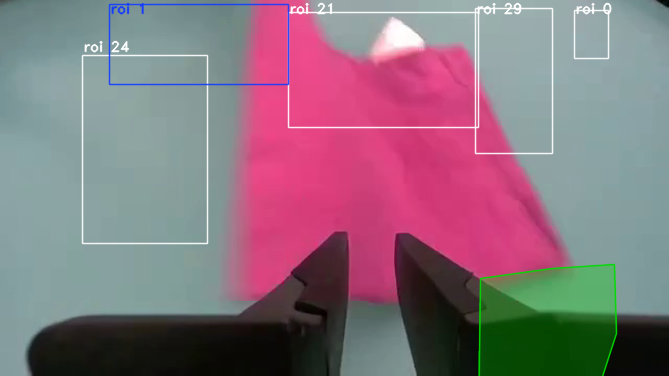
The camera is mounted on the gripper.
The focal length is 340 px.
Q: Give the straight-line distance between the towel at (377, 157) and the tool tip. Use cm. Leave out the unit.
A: 17.5
